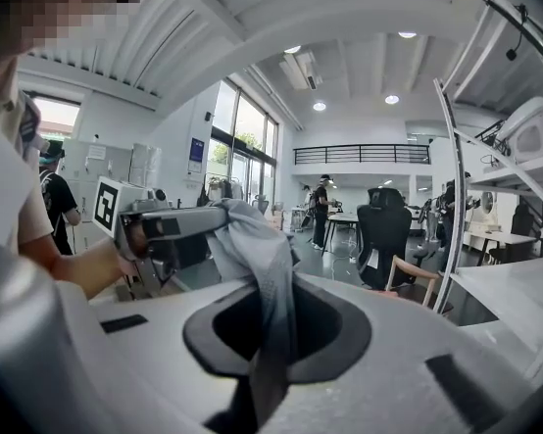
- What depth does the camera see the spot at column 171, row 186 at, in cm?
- 236.3 centimetres.
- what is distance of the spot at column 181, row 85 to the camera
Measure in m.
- 1.279 metres.
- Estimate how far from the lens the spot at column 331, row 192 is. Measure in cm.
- 697.9 centimetres.
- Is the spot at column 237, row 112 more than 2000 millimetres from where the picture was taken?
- Yes.
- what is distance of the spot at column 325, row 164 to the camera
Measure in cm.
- 613.5 centimetres.
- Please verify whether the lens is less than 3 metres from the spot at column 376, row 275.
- Yes.
